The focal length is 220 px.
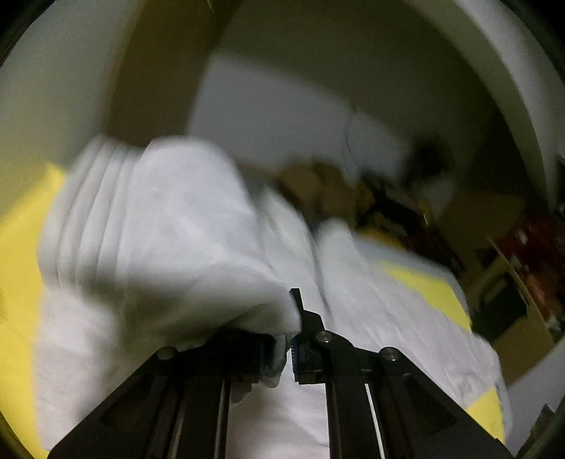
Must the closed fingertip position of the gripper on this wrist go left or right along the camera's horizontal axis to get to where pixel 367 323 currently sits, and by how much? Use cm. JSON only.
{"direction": "right", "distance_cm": 14.3}

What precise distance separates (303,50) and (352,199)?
3.607ft

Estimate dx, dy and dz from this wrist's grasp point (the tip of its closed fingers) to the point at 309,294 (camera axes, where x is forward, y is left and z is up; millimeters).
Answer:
(179, -47, -49)

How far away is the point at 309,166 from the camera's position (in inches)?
50.96

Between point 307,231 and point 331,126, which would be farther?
point 331,126

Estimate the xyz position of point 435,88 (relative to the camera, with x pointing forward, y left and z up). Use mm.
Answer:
(1122, -1301, 1229)

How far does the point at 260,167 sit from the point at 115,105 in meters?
1.235

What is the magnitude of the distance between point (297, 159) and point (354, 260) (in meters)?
1.304

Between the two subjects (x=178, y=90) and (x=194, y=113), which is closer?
(x=178, y=90)

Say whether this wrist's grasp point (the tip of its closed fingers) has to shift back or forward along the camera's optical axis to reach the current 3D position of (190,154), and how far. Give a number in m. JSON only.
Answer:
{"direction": "forward", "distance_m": 0.029}

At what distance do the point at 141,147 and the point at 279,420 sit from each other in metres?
0.981

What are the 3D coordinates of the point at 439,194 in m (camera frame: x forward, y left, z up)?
(1.731, -1.631, 0.429)

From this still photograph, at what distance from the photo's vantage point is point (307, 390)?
192 millimetres

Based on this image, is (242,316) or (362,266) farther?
(362,266)

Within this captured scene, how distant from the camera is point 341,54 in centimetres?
105.9

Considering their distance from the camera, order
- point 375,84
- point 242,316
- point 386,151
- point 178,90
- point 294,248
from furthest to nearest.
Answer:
point 386,151 > point 375,84 > point 178,90 > point 294,248 > point 242,316

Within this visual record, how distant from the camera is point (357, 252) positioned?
436 millimetres

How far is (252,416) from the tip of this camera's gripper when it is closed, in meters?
0.134

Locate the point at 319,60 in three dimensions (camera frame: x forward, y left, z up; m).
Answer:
(1.101, -0.285, 1.193)

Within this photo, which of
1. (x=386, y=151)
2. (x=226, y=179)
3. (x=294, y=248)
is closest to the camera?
(x=226, y=179)

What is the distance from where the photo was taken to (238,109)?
131.2cm

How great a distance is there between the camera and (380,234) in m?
1.463

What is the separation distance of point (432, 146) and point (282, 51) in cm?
124.9

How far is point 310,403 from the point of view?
0.179 metres

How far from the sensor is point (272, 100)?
1.284m

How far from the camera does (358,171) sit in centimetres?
163.0

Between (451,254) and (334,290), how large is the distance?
1755mm
